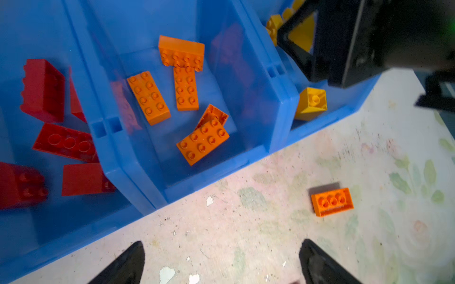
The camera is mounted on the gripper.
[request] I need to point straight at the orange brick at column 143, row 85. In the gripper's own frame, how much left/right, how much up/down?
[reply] Left 11.0 cm and up 6.6 cm.
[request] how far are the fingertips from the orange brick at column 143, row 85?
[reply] Approx. 21.6 cm.
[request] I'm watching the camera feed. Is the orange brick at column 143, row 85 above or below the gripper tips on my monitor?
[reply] Above.
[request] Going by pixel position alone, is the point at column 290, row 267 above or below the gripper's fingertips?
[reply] Below.
